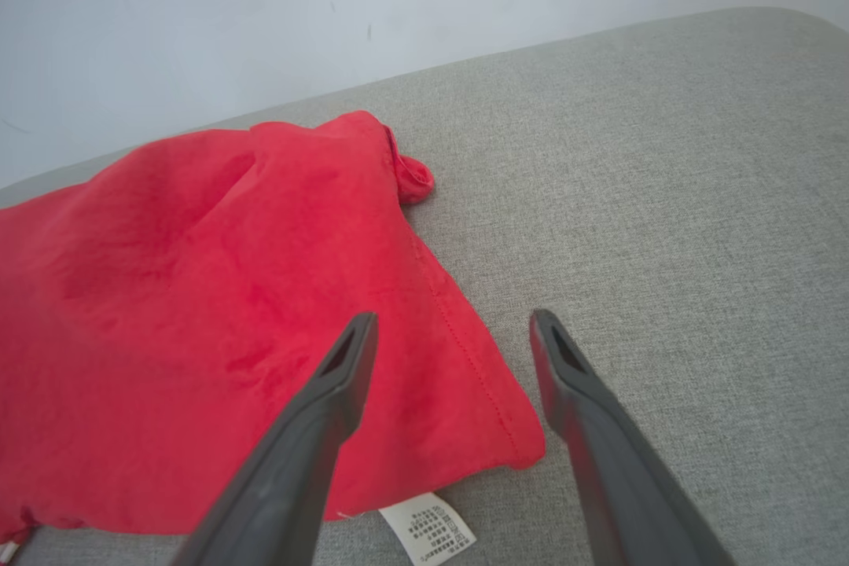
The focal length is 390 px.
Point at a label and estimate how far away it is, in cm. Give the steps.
Pixel: (428, 526)
Edges: (401, 543), (454, 509)
Size in the image = √((454 - 401)² + (543 - 509)²) = 63 px
Real size ≈ 2.2 cm
Distance from the camera = focal length · real size / size in the image = 390 · 2.2 / 63 = 13.6 cm
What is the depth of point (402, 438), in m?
0.133
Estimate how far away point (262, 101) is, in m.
0.520
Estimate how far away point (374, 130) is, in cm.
20.9
